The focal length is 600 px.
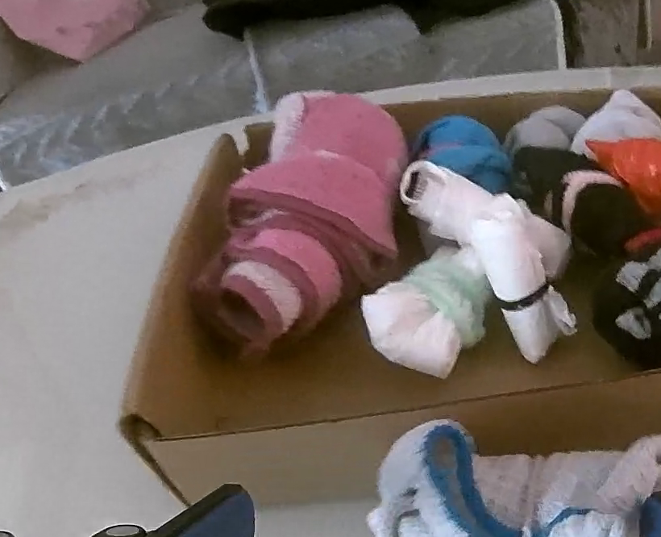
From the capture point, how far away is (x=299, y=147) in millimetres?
281

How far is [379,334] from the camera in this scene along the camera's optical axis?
0.711 feet

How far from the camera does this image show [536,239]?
0.240 metres

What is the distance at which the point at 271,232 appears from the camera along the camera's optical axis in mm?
241

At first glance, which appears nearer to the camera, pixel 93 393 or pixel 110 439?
pixel 110 439

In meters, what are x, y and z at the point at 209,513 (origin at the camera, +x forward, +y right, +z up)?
(0.110, -0.025, -0.047)

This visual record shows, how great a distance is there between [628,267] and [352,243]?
0.108 meters

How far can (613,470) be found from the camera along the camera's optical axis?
4.79 inches

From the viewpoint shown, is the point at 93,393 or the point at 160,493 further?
the point at 93,393

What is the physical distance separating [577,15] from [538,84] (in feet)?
2.371

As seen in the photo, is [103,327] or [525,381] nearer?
[525,381]

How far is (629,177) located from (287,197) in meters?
0.149

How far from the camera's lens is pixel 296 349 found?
10.02 inches

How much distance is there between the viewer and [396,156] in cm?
29.2

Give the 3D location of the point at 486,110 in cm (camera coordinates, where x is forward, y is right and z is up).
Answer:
(34.2, 8.8, 9.5)

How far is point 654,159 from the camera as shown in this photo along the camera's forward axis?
239mm

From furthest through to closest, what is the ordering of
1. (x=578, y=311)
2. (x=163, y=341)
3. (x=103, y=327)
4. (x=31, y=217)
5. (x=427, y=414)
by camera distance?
1. (x=31, y=217)
2. (x=103, y=327)
3. (x=578, y=311)
4. (x=163, y=341)
5. (x=427, y=414)

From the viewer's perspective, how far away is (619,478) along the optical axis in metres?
0.118

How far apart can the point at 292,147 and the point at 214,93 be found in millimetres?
859

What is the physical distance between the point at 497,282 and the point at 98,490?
0.180 metres

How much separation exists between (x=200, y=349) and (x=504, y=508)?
0.147 metres

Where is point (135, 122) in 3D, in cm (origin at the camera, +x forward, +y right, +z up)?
(108.8, -37.7, 28.1)

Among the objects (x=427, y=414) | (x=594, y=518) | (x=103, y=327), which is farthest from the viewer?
(x=103, y=327)
